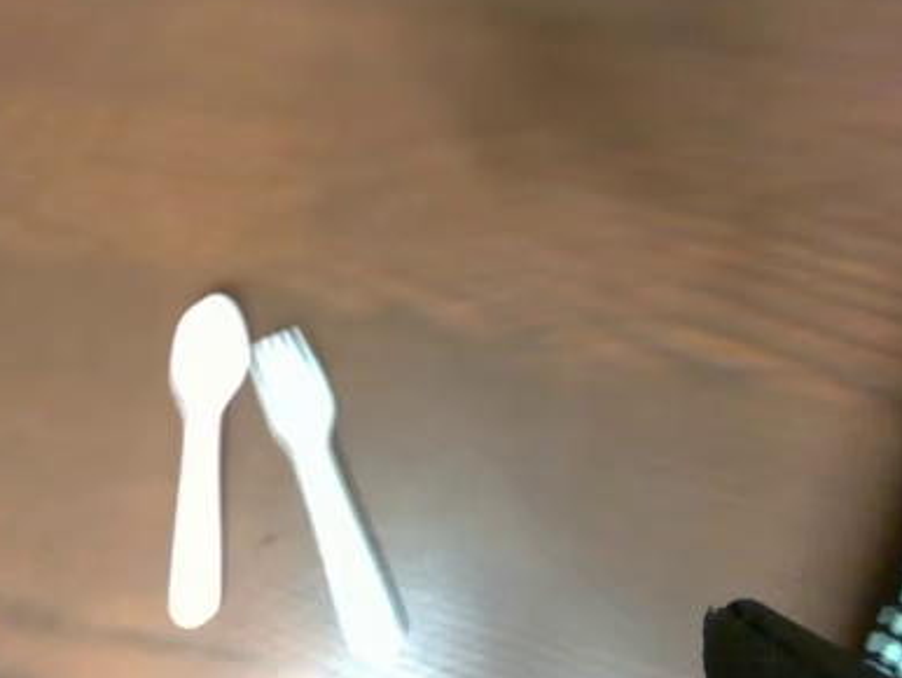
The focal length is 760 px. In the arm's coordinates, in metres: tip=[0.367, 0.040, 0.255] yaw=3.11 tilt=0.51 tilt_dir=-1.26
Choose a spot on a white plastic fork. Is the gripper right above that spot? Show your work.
White plastic fork: pixel (293, 386)
Going straight down, the gripper lands at: (463, 457)
Gap right in the image ≈ -0.083 m
Gap up in the image ≈ 0.032 m
Image right, in the arm's axes = (cos(yaw), sin(yaw)) = (cos(3.11), sin(3.11)) = (-1.000, 0.032)
Image up, in the arm's axes = (-sin(yaw), cos(yaw)) = (-0.032, -1.000)
Move = gap right × image right + gap up × image up = -0.083 × (-1.000, 0.032) + 0.032 × (-0.032, -1.000) = (0.082, -0.035) m
New position = tip + move = (0.367, 0.040) + (0.082, -0.035) = (0.449, 0.005) m
Length of the move = √(0.082² + (-0.035)²) = 0.089 m
Lined up (within 0.02 m)? 0.089 ≥ 0.02, so no
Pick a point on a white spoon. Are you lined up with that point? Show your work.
White spoon: pixel (209, 347)
Going straight down, the gripper lands at: (463, 457)
Gap right in the image ≈ -0.127 m
Gap up in the image ≈ 0.052 m
Image right, in the arm's axes = (cos(yaw), sin(yaw)) = (cos(3.11), sin(3.11)) = (-1.000, 0.032)
Image up, in the arm's axes = (-sin(yaw), cos(yaw)) = (-0.032, -1.000)
Move = gap right × image right + gap up × image up = -0.127 × (-1.000, 0.032) + 0.052 × (-0.032, -1.000) = (0.125, -0.056) m
New position = tip + move = (0.367, 0.040) + (0.125, -0.056) = (0.492, -0.016) m
Length of the move = √(0.125² + (-0.056)²) = 0.137 m
Lined up (within 0.02 m)? 0.137 ≥ 0.02, so no
